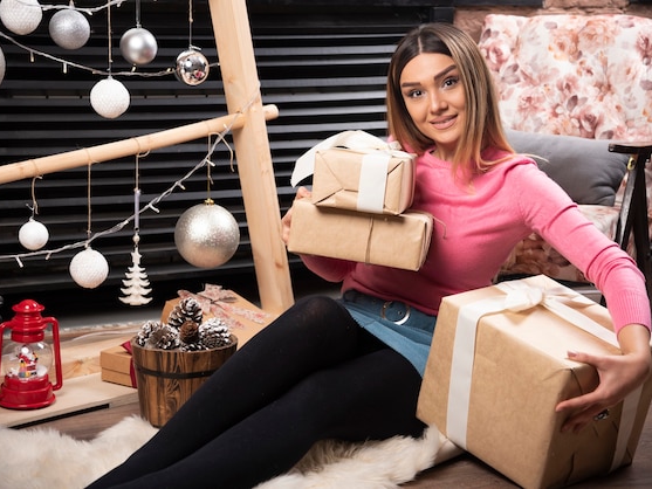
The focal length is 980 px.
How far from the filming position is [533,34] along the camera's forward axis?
3309 millimetres

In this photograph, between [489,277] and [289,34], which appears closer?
[489,277]

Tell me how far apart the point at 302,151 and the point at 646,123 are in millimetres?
1115

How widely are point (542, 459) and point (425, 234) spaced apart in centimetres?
48

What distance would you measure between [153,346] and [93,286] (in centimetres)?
35

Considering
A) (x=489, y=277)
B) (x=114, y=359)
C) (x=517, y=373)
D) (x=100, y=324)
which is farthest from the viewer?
(x=100, y=324)

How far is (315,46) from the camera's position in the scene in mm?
3274

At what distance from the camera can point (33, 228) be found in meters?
2.30

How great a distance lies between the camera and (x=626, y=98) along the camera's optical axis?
3.17 m

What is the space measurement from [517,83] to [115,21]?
1335 millimetres

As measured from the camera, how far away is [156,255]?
10.2 ft

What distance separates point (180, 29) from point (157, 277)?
785 mm

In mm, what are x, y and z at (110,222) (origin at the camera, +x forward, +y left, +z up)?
(3033, 665, 67)

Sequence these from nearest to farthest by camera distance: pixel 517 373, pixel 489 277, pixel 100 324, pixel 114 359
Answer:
pixel 517 373 → pixel 489 277 → pixel 114 359 → pixel 100 324

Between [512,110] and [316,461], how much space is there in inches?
67.1

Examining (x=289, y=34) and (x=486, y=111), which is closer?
(x=486, y=111)

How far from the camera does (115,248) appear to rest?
3.09m

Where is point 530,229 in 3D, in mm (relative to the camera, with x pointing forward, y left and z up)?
(2017, -423, 30)

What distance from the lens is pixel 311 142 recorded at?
3.28m

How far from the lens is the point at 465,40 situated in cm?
204

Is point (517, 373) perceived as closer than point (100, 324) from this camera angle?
Yes

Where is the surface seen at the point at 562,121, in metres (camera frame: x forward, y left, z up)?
(3.24, -0.78, 0.41)

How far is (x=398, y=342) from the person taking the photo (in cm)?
202
